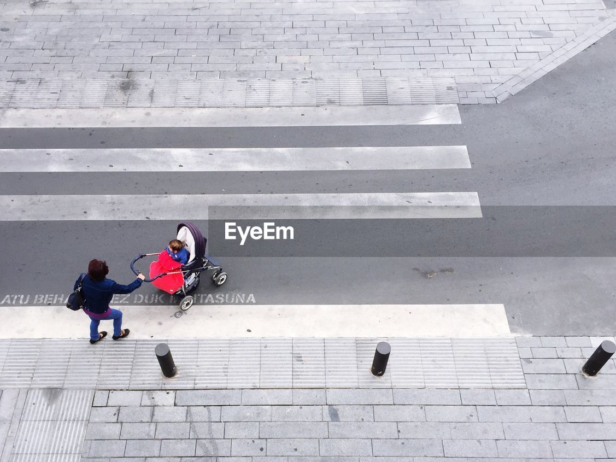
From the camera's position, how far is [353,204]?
10.2 metres

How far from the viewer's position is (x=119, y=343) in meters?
8.40

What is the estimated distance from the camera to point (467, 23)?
1341cm

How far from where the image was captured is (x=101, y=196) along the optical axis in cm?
1025

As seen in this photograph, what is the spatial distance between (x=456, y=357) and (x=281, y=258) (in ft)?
9.82

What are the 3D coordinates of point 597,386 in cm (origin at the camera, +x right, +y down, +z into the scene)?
(377, 203, 795)

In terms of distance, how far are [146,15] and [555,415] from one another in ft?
37.9

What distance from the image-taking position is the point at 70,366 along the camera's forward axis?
814cm

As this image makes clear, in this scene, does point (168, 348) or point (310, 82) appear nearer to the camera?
point (168, 348)

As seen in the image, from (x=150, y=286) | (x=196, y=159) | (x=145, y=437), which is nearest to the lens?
(x=145, y=437)

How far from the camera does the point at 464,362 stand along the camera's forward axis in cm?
820

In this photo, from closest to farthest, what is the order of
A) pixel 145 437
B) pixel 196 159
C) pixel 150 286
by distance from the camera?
1. pixel 145 437
2. pixel 150 286
3. pixel 196 159

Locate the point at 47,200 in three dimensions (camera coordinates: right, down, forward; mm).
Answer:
(-4298, -497, 10177)

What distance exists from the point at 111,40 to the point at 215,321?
7537mm

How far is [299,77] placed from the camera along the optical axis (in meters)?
12.3

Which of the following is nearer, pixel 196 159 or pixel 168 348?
pixel 168 348

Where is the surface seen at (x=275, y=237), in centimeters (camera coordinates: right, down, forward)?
(-52, 10, 973)

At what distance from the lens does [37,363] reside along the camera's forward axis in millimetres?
8171

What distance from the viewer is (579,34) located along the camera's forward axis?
13.2 meters

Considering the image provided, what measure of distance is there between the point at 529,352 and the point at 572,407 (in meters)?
0.88

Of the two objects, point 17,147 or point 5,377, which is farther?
point 17,147

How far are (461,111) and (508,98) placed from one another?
3.46 feet

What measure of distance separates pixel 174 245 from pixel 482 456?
4.65 meters
